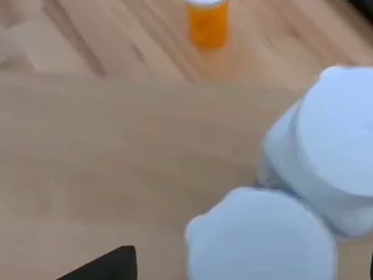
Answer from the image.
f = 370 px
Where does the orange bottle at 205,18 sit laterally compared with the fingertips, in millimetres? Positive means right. -27
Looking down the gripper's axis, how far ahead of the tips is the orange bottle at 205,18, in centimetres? 26.5
